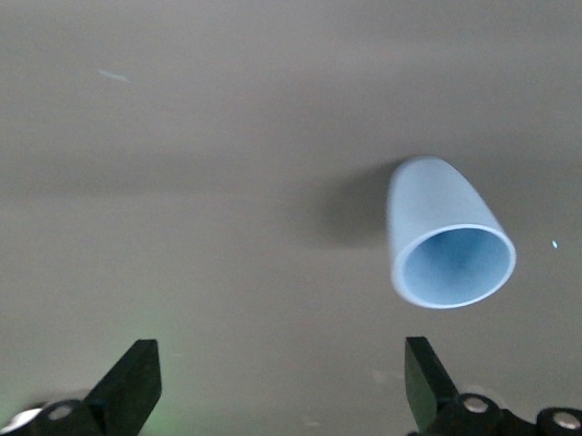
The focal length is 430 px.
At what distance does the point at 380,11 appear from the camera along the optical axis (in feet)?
0.928

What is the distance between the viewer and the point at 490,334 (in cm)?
47.7

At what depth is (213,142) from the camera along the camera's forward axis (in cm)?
35.1

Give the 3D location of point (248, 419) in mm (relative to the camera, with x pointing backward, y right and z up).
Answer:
(-614, -59, -287)

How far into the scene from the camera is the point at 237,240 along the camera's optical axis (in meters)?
0.413

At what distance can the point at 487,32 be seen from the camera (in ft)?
0.937

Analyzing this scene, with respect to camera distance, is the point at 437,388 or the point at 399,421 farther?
the point at 399,421

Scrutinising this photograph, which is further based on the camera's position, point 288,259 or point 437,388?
point 288,259

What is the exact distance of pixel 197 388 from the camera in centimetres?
57.2

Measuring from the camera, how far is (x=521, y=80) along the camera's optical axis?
30.4 cm

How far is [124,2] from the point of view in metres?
0.290

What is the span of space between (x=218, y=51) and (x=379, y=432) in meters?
0.565

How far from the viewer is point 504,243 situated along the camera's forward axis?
0.853 feet

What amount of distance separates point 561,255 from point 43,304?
55.1 cm

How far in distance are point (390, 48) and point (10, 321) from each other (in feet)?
1.675

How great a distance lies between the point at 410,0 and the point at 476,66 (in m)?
0.069

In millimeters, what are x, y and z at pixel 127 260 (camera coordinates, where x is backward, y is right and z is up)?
(-438, -165, -43)

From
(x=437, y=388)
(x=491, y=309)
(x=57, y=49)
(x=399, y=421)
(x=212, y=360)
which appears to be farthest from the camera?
(x=399, y=421)

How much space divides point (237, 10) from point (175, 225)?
0.669 feet

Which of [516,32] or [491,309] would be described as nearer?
[516,32]

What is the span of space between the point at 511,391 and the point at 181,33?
56.5cm

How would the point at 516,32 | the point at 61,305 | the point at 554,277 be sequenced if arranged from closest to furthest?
the point at 516,32
the point at 554,277
the point at 61,305

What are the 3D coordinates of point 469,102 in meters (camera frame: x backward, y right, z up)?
(-0.317, 0.138, 0.089)
